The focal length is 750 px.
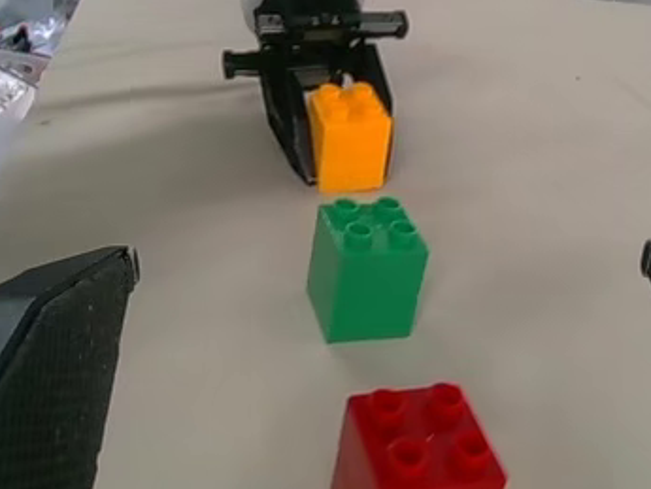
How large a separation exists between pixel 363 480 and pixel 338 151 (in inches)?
7.40

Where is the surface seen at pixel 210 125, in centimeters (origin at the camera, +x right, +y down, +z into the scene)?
(-6.0, -6.2, 38.5)

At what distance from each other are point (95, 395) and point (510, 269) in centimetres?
25.1

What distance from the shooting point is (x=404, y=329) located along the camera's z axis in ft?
0.869

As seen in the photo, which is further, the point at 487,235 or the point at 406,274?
the point at 487,235

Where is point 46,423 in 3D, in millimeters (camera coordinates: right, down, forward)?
(-27, 17, 74)

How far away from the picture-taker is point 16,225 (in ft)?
0.966

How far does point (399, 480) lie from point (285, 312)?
0.383 feet

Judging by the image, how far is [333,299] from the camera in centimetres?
25.0

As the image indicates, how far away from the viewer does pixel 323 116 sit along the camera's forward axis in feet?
1.090

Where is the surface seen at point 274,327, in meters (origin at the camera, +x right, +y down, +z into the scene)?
(-0.018, 0.029, 0.266)

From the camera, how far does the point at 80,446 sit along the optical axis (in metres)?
0.082

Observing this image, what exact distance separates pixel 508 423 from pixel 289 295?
92 millimetres

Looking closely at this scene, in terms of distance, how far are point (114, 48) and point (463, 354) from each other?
1.000 ft

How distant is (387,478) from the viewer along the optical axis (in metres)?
0.165

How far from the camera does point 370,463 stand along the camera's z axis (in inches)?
6.61

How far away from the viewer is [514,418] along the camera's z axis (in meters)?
0.244

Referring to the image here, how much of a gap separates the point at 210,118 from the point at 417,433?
0.258 metres

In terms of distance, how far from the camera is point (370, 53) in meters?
0.375
